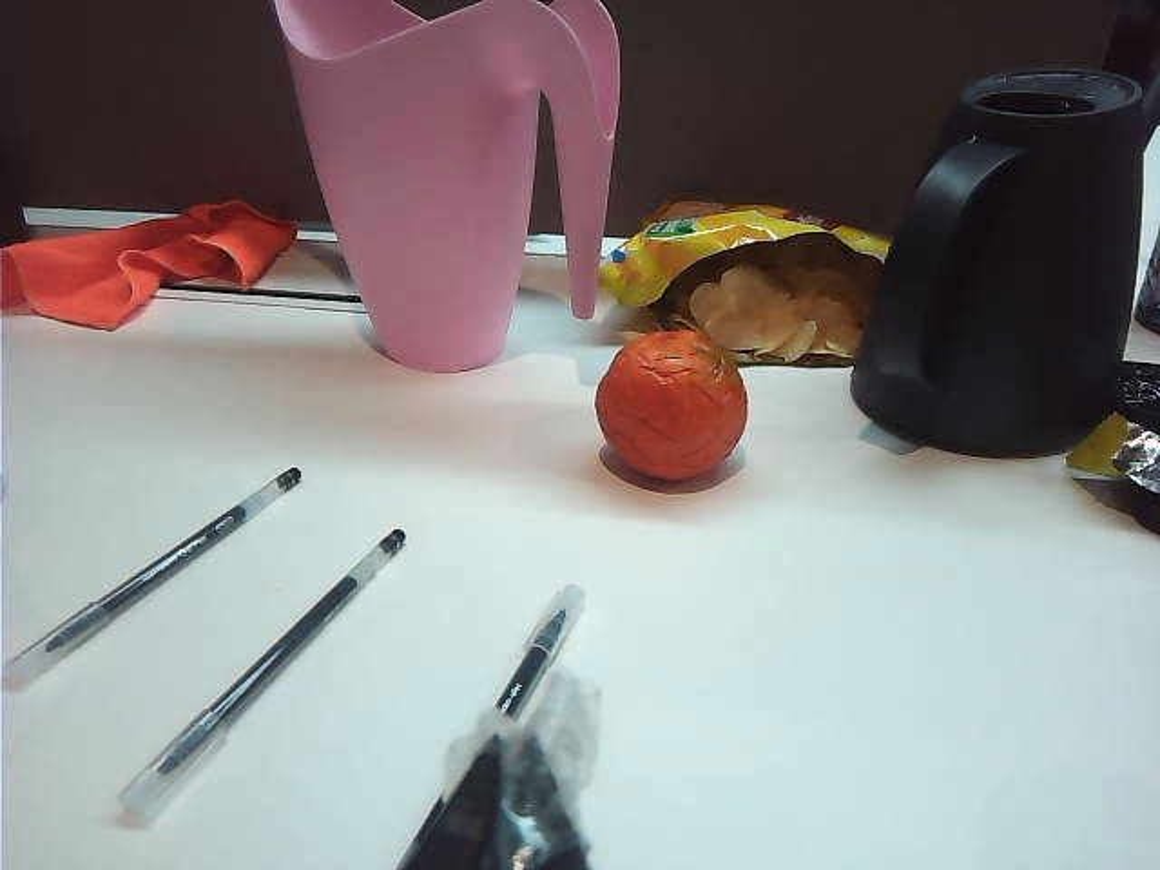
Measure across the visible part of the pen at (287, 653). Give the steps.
True size: about 14.5 cm
Opposite edges: (129, 813), (405, 536)
Size in pixels = sqrt((405 - 129)^2 + (813 - 536)^2) = 391 px
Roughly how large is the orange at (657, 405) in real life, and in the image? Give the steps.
True size: about 7.1 cm
Opposite edges: (597, 405), (745, 405)
Size in pixels = 745 - 597 = 148 px
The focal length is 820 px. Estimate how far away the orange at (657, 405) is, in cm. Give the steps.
Distance = focal length * true size / size in pixels = 820 * 7.1 / 148 = 39.3 cm
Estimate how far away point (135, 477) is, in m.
0.418
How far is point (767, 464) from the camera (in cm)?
42.6
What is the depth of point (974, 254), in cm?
39.1
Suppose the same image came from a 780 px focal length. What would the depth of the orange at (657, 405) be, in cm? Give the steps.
Distance = focal length * true size / size in pixels = 780 * 7.1 / 148 = 37.4 cm
